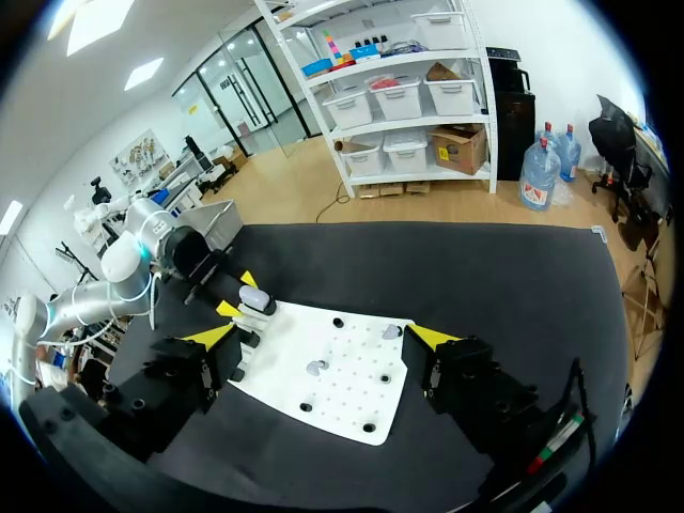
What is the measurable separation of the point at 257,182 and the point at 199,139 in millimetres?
2514

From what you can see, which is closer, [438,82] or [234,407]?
[234,407]

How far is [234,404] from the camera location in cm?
25.9

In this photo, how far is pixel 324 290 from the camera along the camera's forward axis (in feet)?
1.150

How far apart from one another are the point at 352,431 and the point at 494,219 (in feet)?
4.763

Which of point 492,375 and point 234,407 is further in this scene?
point 234,407

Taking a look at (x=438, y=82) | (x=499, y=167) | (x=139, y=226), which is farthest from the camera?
(x=499, y=167)

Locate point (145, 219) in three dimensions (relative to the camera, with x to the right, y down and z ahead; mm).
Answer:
(-326, -52, 304)

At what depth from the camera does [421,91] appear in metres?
1.076

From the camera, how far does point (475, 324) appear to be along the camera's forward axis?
221 mm

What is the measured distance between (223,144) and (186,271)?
15.177 ft

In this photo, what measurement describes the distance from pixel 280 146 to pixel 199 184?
60.78 inches

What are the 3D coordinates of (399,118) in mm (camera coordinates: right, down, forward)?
(435, -808, 1179)

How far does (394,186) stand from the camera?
164.8 centimetres

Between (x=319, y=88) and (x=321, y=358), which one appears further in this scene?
(x=319, y=88)

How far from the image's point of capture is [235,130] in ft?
11.924

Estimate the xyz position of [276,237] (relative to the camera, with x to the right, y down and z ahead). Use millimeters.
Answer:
(-116, -25, 494)

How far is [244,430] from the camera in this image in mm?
225

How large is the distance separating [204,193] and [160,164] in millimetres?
1222

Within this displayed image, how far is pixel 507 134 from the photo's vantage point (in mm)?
1026

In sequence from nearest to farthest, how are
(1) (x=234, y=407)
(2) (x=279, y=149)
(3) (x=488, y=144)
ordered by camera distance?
1. (1) (x=234, y=407)
2. (3) (x=488, y=144)
3. (2) (x=279, y=149)

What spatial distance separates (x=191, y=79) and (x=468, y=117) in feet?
15.143

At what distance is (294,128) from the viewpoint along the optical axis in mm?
3358
